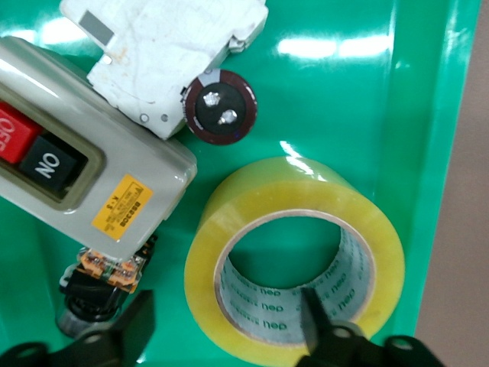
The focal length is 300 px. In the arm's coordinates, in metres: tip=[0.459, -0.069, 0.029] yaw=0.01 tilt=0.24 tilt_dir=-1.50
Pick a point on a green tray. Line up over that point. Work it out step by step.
Green tray: pixel (357, 80)
Where the gripper would land: (228, 298)
Error right in the picture ~ 0.074 m
Error up in the picture ~ 0.113 m
Picture right, in the arm's axes = (cos(yaw), sin(yaw)) = (cos(0.01), sin(0.01)) = (1.000, 0.010)
Picture up, in the arm's axes = (-sin(yaw), cos(yaw)) = (-0.010, 1.000)
Move = error right * picture right + error up * picture up = 0.074 * (1.000, 0.010) + 0.113 * (-0.010, 1.000) = (0.073, 0.114) m
Goal = tip + move = (0.459, -0.069) + (0.073, 0.114) = (0.532, 0.045) m
Length of the move = sqrt(0.073**2 + 0.114**2) = 0.135 m
Lined up already (within 0.02 m)? 0.135 >= 0.02, so no
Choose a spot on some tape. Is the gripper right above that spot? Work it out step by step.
Tape: pixel (252, 320)
Where the gripper would land: (228, 298)
Error right in the picture ~ 0.014 m
Error up in the picture ~ -0.016 m
Picture right, in the arm's axes = (cos(yaw), sin(yaw)) = (cos(0.01), sin(0.01)) = (1.000, 0.010)
Picture up, in the arm's axes = (-sin(yaw), cos(yaw)) = (-0.010, 1.000)
Move = error right * picture right + error up * picture up = 0.014 * (1.000, 0.010) + (-0.016) * (-0.010, 1.000) = (0.014, -0.016) m
Goal = tip + move = (0.459, -0.069) + (0.014, -0.016) = (0.473, -0.085) m
Length of the move = sqrt(0.014**2 + (-0.016)**2) = 0.021 m
Lined up (within 0.02 m)? 0.021 >= 0.02, so no
